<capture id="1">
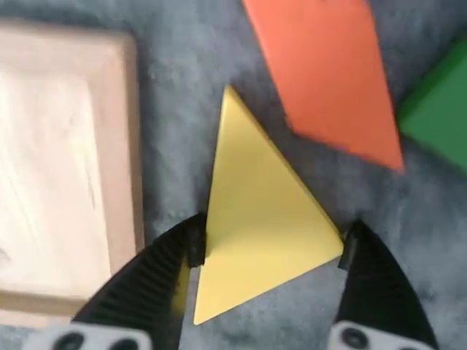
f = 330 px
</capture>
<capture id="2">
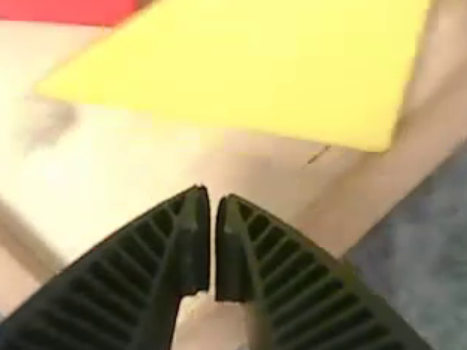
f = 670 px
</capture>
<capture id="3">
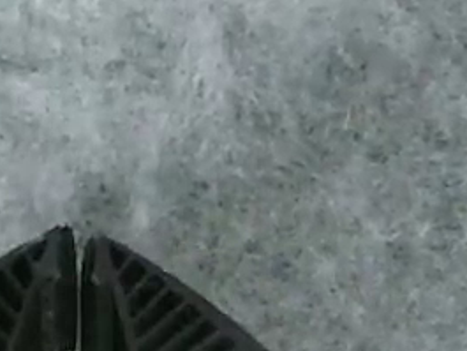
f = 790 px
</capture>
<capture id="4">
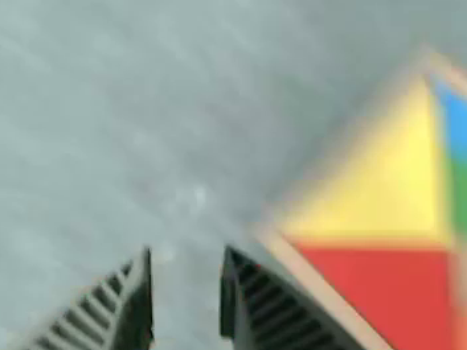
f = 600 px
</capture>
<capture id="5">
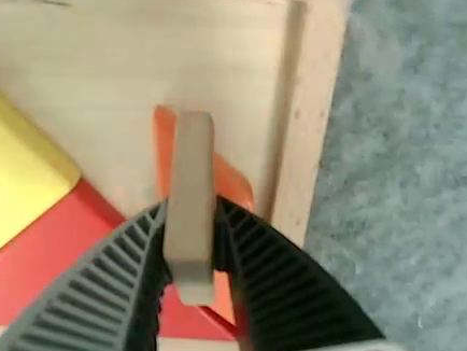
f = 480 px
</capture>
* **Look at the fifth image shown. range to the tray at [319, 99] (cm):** 12.3
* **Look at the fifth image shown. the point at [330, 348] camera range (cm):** 8.2
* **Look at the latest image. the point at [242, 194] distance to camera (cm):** 13.3
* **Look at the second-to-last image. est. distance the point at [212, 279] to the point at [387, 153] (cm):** 9.9
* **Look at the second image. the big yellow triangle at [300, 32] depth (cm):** 14.0
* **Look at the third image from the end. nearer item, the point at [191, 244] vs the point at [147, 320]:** point at [147, 320]
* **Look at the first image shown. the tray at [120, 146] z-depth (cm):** 9.5
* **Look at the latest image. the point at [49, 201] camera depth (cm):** 13.3
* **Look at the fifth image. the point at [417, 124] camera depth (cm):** 12.7
